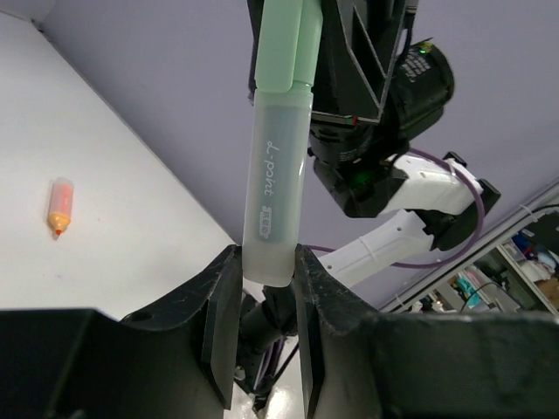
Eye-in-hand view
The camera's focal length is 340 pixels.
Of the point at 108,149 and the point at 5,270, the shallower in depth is the point at 5,270.
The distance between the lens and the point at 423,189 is 0.392 m.
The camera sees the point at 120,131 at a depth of 0.702 m.
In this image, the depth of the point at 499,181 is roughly 0.706 m.
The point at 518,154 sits 0.689 m from the camera.
